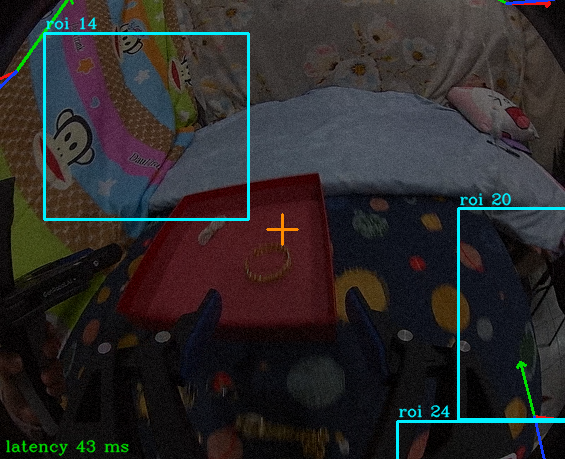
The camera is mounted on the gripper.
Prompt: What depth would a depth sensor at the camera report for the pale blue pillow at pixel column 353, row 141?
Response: Looks like 44.7 cm.

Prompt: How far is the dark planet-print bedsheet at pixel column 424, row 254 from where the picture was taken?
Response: That's 23.1 cm.

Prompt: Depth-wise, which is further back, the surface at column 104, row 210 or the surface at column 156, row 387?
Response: The surface at column 104, row 210 is more distant.

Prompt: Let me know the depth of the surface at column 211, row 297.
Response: Somewhere near 10.3 cm.

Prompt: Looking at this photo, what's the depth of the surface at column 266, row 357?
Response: The camera is 18.1 cm from the surface at column 266, row 357.

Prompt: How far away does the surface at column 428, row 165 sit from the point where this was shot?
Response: Somewhere near 33.1 cm.

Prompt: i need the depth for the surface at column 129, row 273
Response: The surface at column 129, row 273 sits about 30.9 cm away.

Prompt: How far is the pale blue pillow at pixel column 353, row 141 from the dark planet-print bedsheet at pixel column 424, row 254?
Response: Looks like 32.3 cm.

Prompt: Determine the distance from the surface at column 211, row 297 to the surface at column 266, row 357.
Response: About 11.4 cm apart.

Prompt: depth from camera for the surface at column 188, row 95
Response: Estimated at 75.9 cm.

